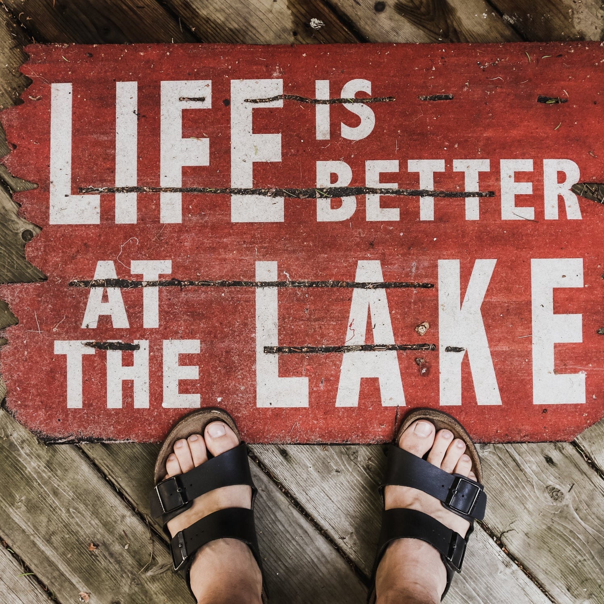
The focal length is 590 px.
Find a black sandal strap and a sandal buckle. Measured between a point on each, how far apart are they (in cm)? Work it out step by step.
Black sandal strap: at (436, 483), depth: about 60.7 cm
Sandal buckle: at (456, 551), depth: about 59.5 cm
Offset in the image plane: about 6.8 cm
Depth offset = 60.7 - 59.5 = 1.2 cm
Total distance = sqrt(offset in the image plane^2 + depth offset^2) = sqrt(6.8^2 + 1.2^2) = 6.9 cm
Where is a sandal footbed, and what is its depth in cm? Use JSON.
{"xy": [447, 425], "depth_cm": 60.7}
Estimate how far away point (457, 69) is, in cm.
60.6
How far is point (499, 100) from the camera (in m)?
0.606
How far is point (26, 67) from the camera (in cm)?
61.0
